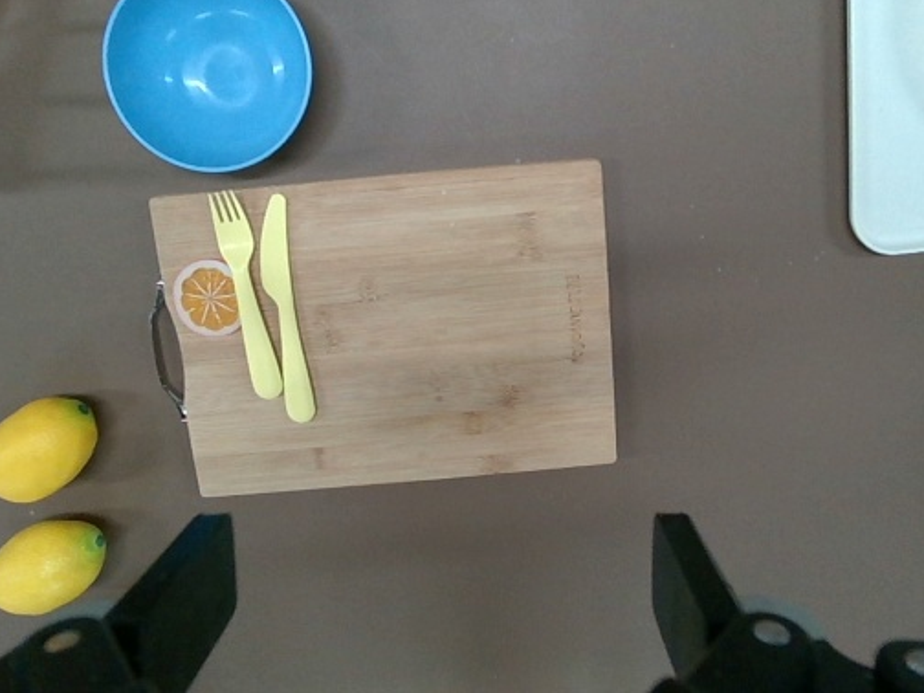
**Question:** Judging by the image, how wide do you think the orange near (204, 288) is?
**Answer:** 0.047 metres

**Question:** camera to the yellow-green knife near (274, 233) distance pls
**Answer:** 0.518 metres

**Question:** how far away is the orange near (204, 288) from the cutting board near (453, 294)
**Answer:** 0.184 metres

